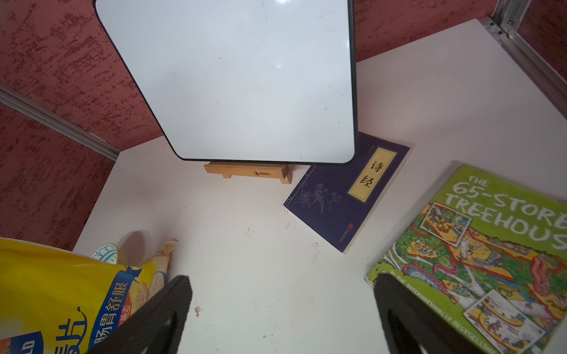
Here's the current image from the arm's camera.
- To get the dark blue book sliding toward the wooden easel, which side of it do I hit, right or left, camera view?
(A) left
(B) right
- (B) right
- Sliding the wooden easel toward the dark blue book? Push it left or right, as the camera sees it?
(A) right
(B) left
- (A) right
